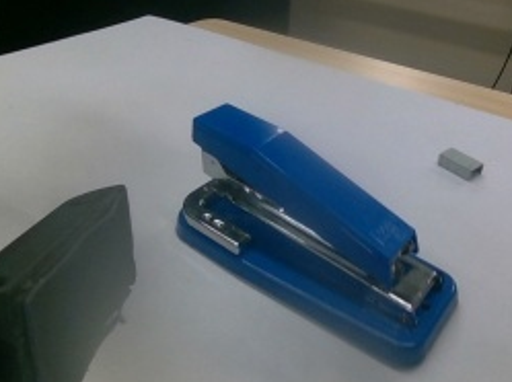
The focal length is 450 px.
What's the distance from my viewpoint to the staple block?

About 26.8cm

What's the overall length of the stapler?

About 12.8cm

The stapler less wide than 3.7cm? Yes or no?

No

